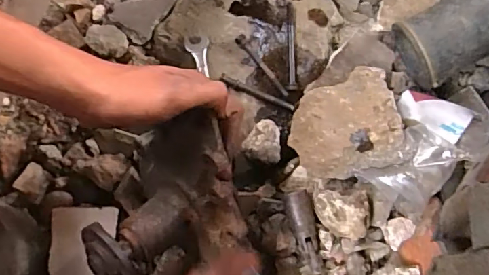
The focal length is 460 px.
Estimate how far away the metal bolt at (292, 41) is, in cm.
52.1
